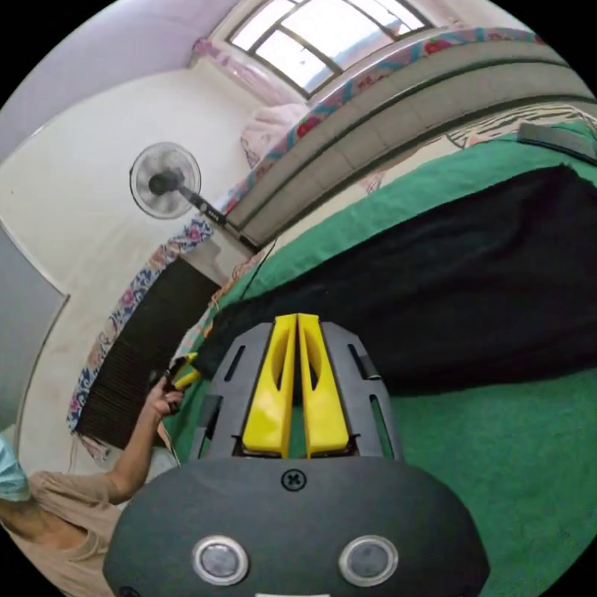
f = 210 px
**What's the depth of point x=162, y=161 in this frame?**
986 mm

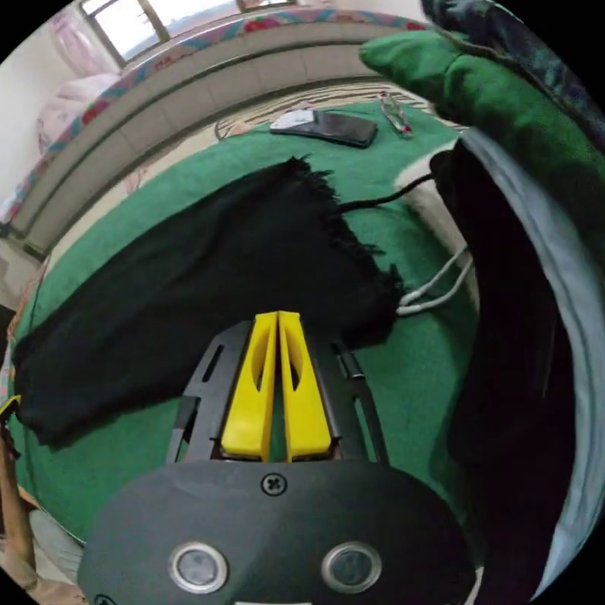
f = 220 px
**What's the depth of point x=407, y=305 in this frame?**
195 mm

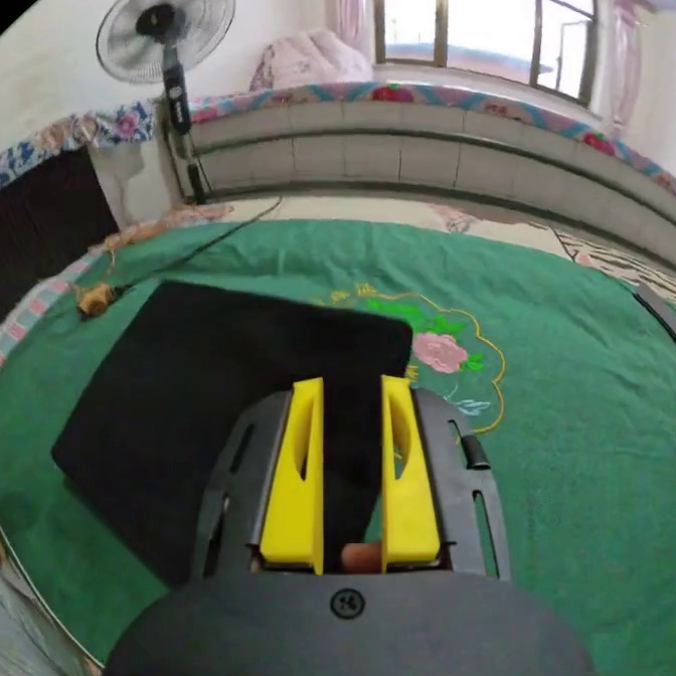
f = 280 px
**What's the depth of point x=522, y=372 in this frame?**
304 mm

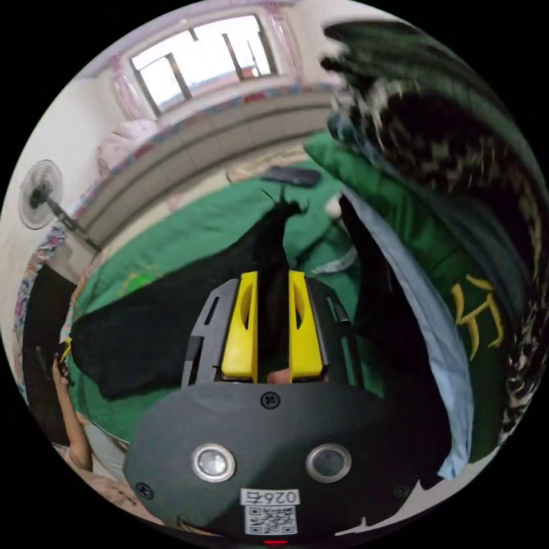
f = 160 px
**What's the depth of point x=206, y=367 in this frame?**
60 mm

